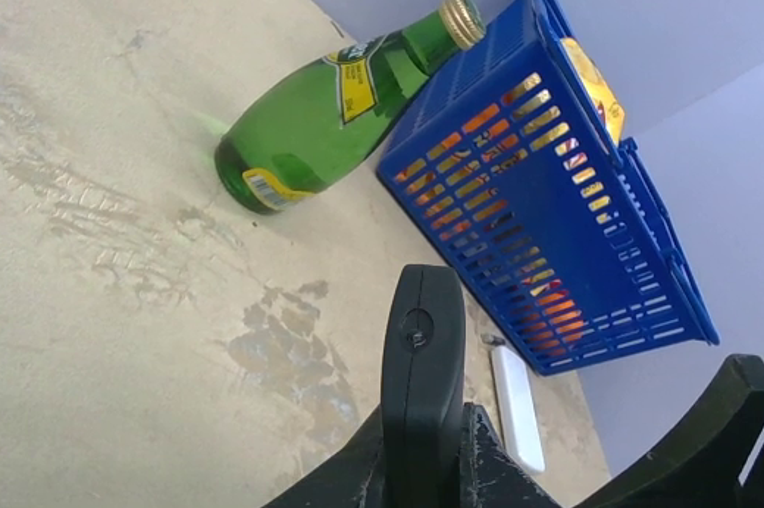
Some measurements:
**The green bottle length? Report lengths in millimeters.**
186 millimetres

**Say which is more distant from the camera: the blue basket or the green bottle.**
the blue basket

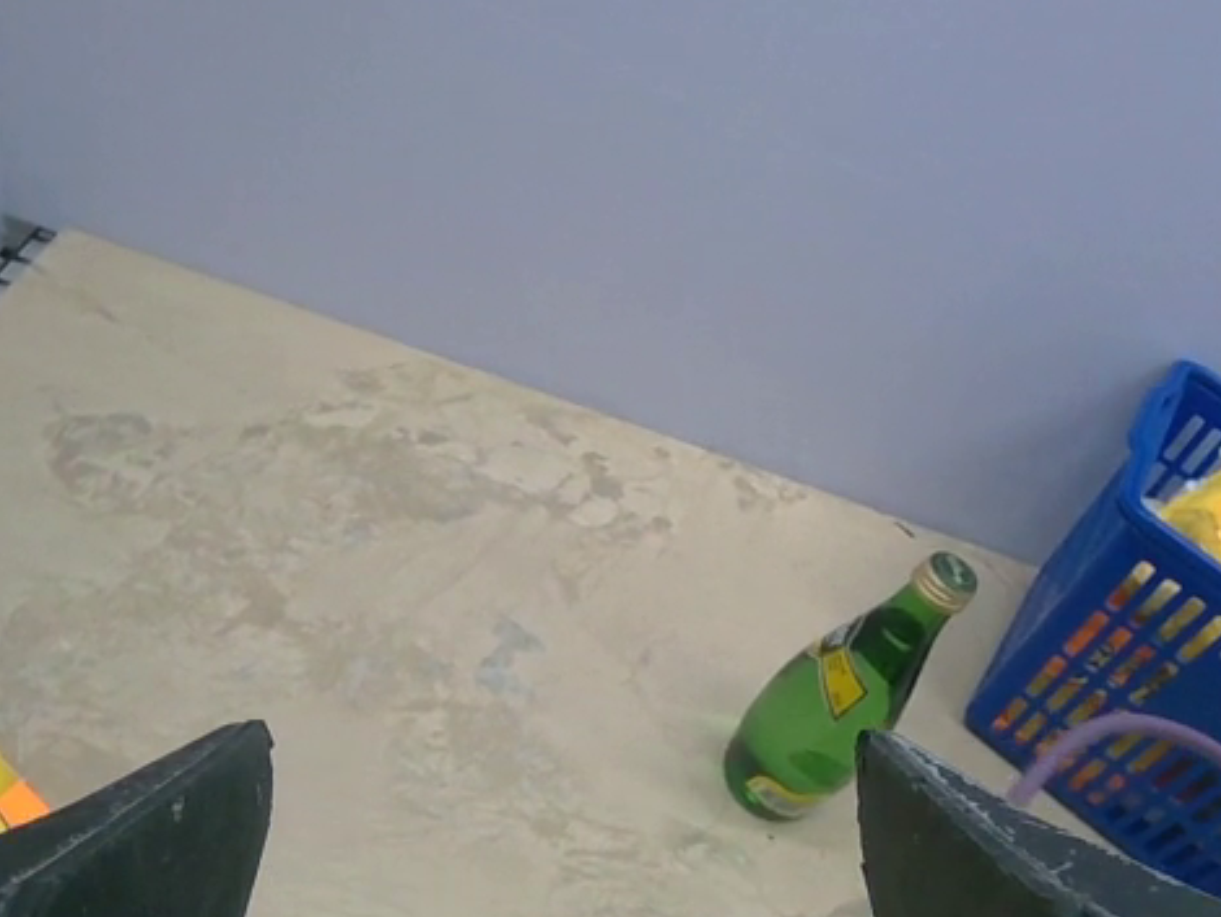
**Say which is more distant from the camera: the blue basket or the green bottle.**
the blue basket

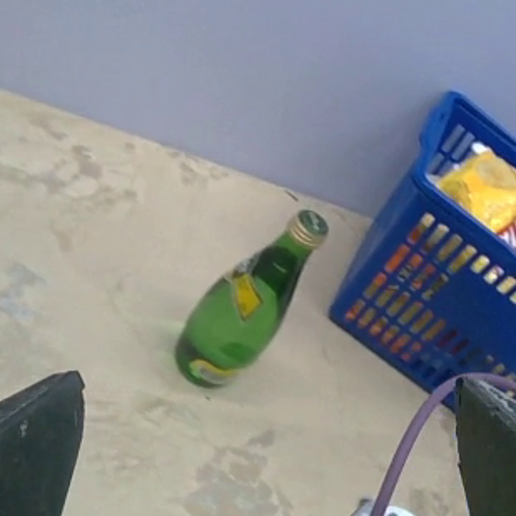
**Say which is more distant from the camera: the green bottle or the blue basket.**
the blue basket

